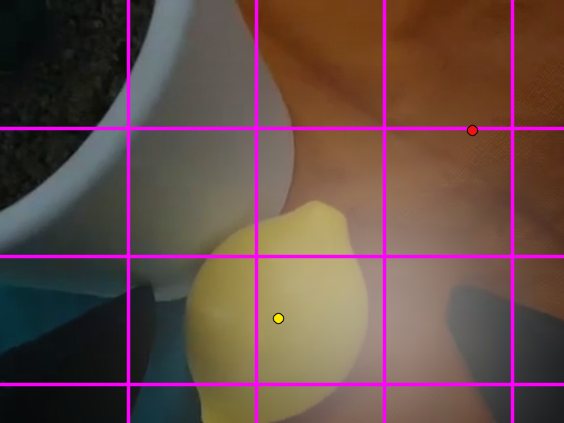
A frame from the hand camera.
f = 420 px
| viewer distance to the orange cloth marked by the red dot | 0.108 meters |
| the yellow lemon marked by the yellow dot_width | 0.045 meters |
